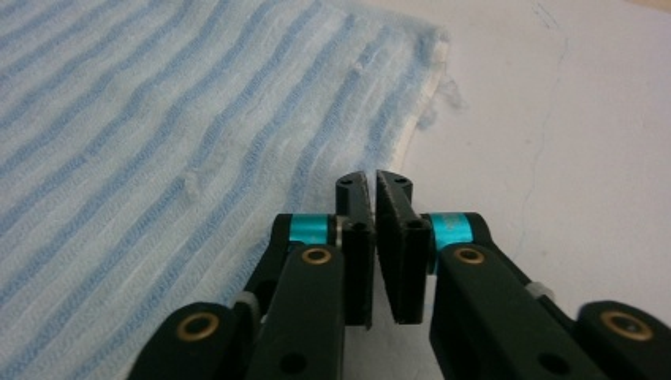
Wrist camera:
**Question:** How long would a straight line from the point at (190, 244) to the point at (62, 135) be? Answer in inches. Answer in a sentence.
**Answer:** distance from the point at (190, 244) to the point at (62, 135) is roughly 2.8 inches

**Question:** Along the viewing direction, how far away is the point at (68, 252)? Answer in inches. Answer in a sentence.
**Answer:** The point at (68, 252) is at a depth of 4.2 inches.

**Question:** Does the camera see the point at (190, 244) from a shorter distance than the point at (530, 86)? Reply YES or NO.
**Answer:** YES

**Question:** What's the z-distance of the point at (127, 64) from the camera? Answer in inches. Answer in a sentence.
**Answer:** Along the camera's viewing axis, the point at (127, 64) is 5.8 inches out.

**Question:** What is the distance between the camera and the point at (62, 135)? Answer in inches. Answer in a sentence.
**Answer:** The distance between the camera and the point at (62, 135) comes out to 5.1 inches.

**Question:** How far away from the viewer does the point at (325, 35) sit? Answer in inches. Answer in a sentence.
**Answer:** The z-distance from the camera to the point at (325, 35) is 6.4 inches.

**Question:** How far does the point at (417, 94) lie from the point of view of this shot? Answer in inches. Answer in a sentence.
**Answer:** The distance from the camera to the point at (417, 94) is 5.7 inches.

